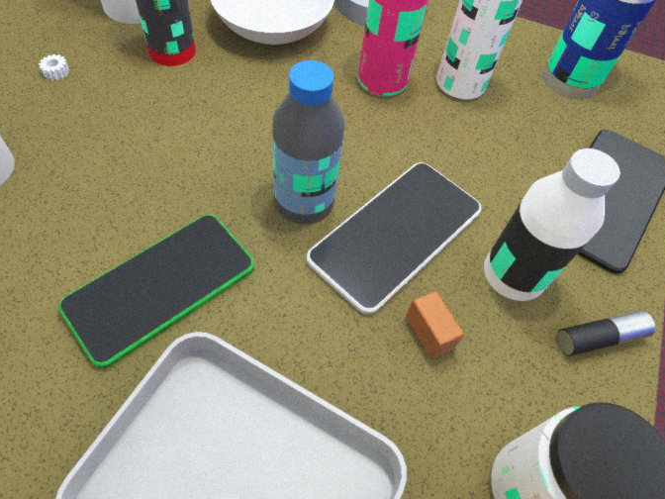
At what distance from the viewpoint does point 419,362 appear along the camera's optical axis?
0.40 m

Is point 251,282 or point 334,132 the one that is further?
point 251,282

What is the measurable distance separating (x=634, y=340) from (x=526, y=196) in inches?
5.85

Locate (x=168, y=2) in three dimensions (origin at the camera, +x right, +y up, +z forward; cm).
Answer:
(-15.4, 23.2, 49.5)

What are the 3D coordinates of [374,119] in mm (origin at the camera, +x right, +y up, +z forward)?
(42, 131, 535)

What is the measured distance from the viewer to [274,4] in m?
0.62

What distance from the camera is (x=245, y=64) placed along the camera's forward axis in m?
0.56

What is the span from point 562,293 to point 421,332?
0.433ft

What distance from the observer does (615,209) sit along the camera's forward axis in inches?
19.13

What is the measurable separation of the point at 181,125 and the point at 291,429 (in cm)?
30.7

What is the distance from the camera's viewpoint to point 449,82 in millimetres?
544

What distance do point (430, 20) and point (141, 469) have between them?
0.56 metres

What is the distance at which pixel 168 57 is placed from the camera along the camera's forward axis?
0.54 meters

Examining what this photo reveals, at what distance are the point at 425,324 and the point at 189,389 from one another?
0.18 meters

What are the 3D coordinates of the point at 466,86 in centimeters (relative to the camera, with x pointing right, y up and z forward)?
(13.5, 16.4, 54.0)

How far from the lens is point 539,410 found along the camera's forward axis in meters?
0.39

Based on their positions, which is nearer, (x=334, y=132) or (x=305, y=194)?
(x=334, y=132)

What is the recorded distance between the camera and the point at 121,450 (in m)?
0.35

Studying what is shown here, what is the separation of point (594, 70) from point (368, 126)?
0.768ft

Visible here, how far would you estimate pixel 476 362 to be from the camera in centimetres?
40.6
